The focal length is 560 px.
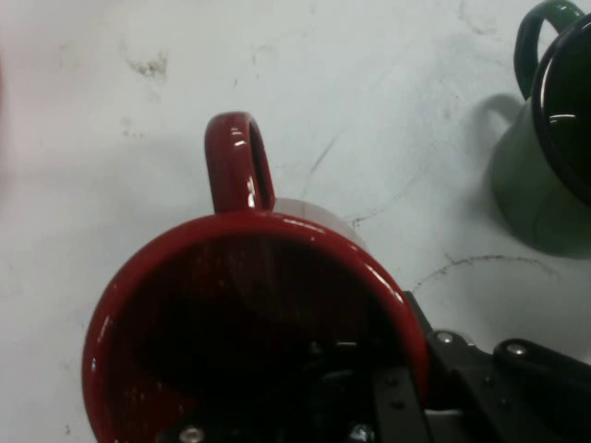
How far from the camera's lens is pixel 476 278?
264 millimetres

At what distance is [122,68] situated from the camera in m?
0.300

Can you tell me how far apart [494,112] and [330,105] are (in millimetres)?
83

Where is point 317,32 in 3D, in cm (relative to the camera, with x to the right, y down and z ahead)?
(1.1, -10.1, 30.0)

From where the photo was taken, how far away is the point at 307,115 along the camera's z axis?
0.946 ft

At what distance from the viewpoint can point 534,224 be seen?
0.249 metres

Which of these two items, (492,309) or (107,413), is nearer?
(107,413)

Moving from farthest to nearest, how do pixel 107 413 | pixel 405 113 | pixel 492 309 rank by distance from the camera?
pixel 405 113 → pixel 492 309 → pixel 107 413

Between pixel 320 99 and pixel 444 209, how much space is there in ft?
0.278

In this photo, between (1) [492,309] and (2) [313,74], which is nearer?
(1) [492,309]

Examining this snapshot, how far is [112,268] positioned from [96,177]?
0.158ft

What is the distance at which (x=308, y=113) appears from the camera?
288 mm

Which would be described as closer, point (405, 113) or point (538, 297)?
point (538, 297)

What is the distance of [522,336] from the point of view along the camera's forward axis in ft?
0.840

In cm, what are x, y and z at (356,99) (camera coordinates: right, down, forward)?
(3.1, -6.3, 28.9)

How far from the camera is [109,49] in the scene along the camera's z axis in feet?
0.996

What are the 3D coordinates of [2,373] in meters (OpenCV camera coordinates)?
(-0.137, 0.071, 0.263)

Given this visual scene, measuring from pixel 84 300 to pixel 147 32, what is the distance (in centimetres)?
14.6

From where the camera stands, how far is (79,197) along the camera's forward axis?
0.283 metres

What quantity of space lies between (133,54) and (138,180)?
7.1cm

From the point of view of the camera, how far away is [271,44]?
0.300 metres

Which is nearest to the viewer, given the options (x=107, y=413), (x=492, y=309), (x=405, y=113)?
(x=107, y=413)

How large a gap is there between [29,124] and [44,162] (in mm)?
24
